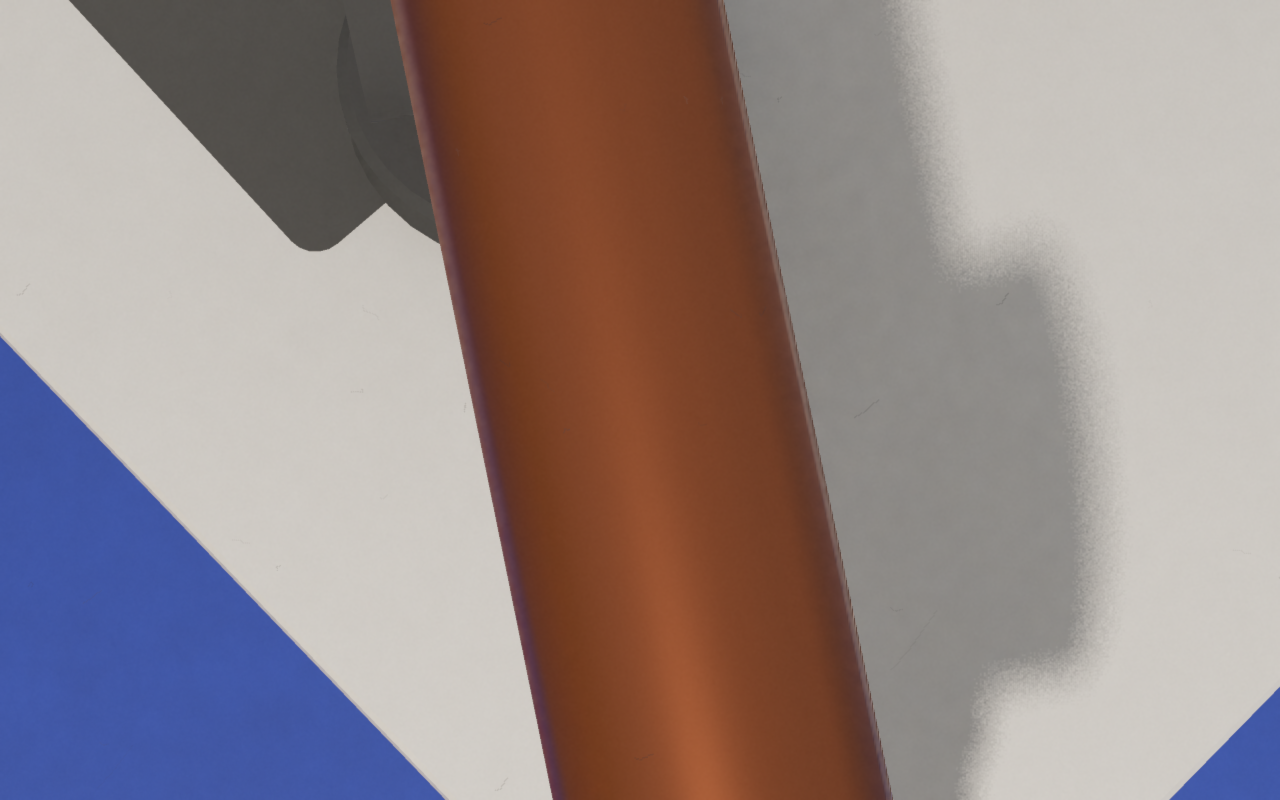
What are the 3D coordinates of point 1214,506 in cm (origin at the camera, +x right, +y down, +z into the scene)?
(20.4, 3.8, 108.0)

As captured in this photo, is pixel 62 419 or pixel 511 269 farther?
pixel 62 419

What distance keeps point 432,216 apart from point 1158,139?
26.8 cm

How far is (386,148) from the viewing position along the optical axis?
107.7 cm

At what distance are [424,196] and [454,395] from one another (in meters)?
0.07

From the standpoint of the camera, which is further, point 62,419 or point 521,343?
point 62,419

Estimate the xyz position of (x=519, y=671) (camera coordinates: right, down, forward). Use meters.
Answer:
(-0.042, 0.095, 1.067)

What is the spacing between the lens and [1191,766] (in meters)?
1.06

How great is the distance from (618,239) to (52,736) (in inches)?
51.21

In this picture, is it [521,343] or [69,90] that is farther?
[69,90]

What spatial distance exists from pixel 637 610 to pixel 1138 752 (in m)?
0.42

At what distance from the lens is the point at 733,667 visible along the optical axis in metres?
0.68

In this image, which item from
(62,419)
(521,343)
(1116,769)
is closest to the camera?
(521,343)

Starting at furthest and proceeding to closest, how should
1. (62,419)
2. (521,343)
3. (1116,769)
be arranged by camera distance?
(62,419)
(1116,769)
(521,343)

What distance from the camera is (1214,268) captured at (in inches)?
43.39

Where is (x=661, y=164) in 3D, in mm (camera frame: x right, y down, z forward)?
(5, -54, 691)

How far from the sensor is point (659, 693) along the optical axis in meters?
0.68

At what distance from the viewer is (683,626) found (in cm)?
67.9

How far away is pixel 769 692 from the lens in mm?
681

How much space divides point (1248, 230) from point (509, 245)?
484 mm

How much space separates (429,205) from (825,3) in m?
0.17

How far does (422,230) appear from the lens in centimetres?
109.7

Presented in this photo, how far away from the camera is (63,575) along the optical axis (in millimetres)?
1936
